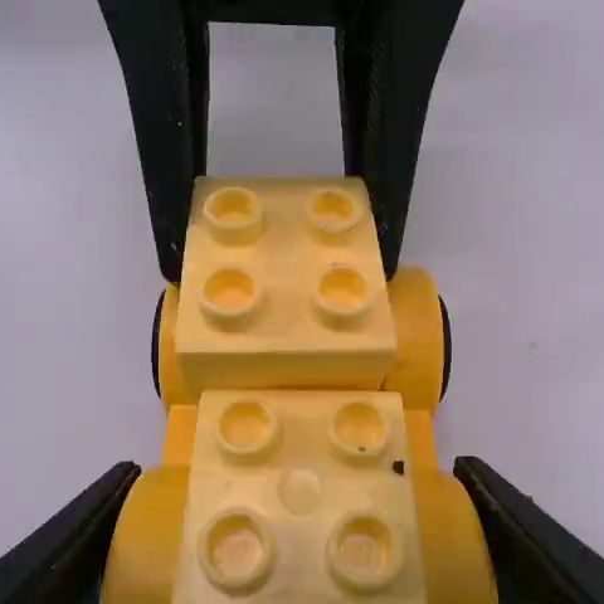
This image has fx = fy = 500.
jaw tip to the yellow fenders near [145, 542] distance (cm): 3.4
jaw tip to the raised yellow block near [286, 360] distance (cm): 3.3
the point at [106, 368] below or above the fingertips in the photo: above
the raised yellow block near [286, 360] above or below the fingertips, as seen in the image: above
